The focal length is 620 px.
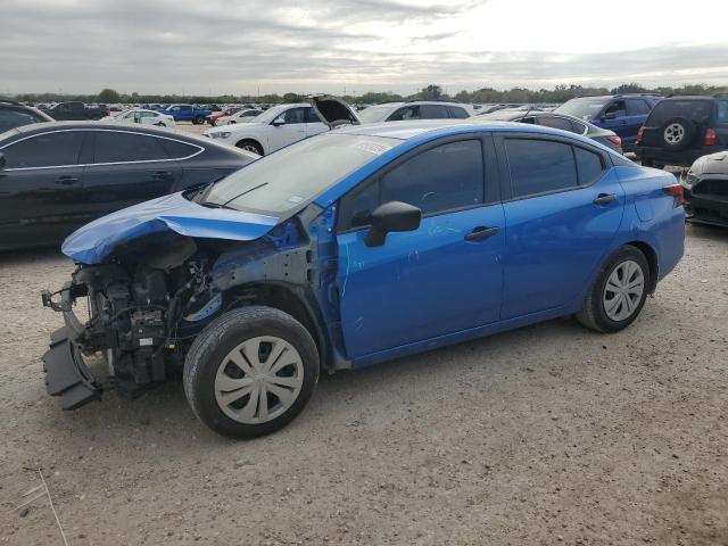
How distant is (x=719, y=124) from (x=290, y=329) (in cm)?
1151

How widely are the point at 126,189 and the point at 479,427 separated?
15.8 ft

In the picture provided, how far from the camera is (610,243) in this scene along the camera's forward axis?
4.33 m

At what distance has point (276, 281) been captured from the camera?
3.26 meters

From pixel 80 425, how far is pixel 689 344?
4033 mm

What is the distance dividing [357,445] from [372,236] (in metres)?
1.09

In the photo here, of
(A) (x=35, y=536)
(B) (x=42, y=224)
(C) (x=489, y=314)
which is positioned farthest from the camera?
(B) (x=42, y=224)

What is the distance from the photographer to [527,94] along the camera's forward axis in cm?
6406

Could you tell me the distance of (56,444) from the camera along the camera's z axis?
3.20 m

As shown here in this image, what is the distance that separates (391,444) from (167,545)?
3.90 ft

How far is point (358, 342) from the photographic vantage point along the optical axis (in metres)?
3.44

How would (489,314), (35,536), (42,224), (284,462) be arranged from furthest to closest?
(42,224)
(489,314)
(284,462)
(35,536)

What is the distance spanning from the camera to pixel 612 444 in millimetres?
3191

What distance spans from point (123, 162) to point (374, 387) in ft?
14.1

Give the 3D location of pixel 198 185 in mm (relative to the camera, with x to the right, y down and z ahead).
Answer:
(-1241, -653, 4656)

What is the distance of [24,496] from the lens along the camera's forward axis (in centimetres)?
279

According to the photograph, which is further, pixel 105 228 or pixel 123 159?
pixel 123 159

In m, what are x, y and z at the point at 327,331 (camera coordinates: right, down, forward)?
(-0.20, 0.32, 3.41)

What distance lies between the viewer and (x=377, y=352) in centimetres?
353

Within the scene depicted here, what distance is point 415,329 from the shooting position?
11.8 feet

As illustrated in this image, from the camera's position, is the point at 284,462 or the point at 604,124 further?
the point at 604,124

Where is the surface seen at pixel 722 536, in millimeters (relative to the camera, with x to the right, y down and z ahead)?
(1480, 1086, 2561)

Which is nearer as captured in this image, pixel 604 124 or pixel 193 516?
pixel 193 516
